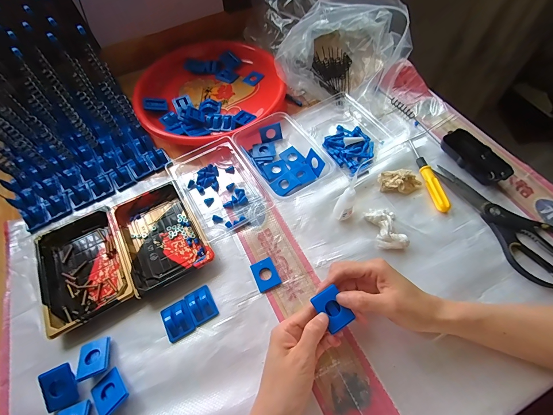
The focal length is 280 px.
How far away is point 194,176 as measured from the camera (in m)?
0.49

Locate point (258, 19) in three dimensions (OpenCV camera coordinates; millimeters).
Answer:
(-40, -419, 625)

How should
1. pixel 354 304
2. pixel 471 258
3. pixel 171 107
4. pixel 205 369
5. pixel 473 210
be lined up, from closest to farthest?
pixel 354 304 < pixel 205 369 < pixel 471 258 < pixel 473 210 < pixel 171 107

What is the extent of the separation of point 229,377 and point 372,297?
194 mm

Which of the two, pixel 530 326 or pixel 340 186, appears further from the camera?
pixel 340 186

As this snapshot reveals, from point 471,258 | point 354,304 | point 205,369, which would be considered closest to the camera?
point 354,304

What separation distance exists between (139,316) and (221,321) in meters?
0.11

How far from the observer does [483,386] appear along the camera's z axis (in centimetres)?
31.8

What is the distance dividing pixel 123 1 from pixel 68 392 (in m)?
0.69

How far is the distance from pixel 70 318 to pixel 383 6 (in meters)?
0.71

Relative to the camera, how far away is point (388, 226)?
396 millimetres

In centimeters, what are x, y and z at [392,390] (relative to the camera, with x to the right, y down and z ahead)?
(13.2, 20.8, 32.0)

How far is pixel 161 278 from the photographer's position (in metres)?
0.40

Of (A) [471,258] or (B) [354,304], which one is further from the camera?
(A) [471,258]

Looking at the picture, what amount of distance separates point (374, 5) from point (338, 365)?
58.6 cm

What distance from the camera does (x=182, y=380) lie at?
1.101ft

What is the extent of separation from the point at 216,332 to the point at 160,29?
64.1 centimetres

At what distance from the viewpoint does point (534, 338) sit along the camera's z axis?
307 millimetres

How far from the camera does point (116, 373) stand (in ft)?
1.09

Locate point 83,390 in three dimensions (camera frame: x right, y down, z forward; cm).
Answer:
(-22.8, 21.6, 33.2)

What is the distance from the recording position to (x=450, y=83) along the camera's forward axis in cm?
145.7

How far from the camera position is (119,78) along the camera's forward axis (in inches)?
25.46

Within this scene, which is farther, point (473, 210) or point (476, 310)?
point (473, 210)
